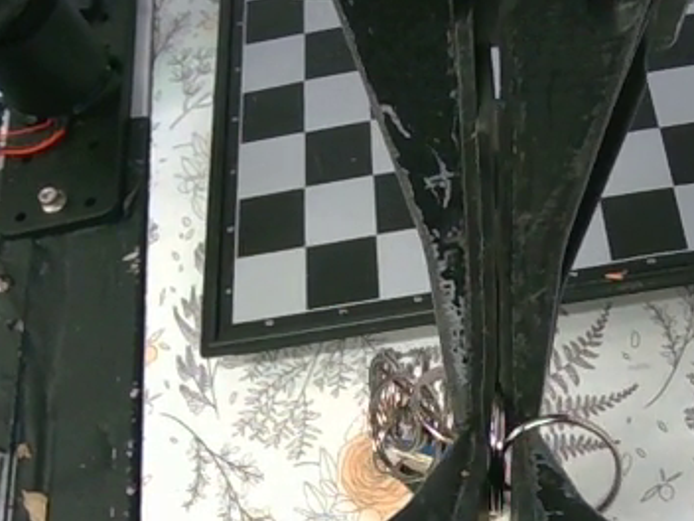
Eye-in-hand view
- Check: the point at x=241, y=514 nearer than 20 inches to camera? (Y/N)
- Y
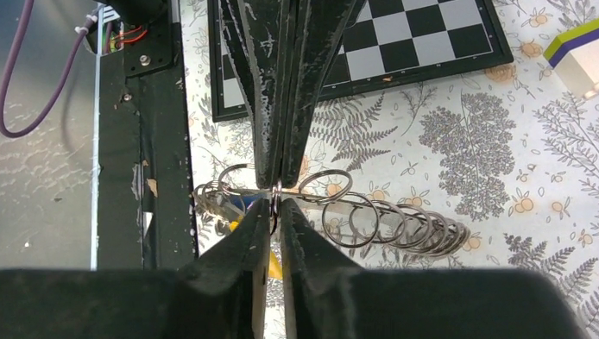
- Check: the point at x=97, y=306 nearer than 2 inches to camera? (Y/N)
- Y
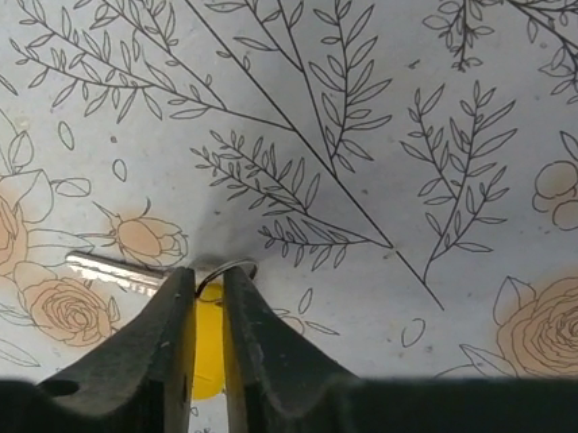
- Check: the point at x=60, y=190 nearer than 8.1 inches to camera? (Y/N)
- Y
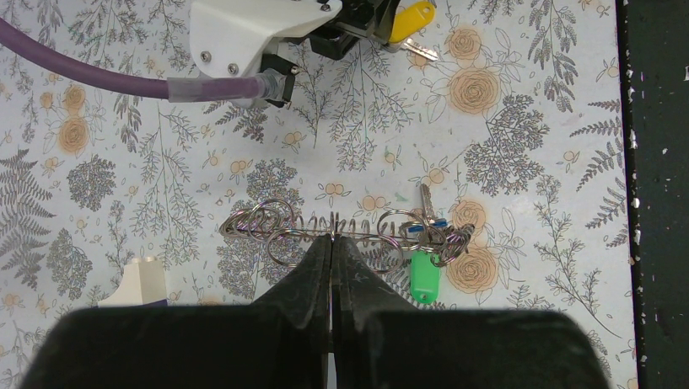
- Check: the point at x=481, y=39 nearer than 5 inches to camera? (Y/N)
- N
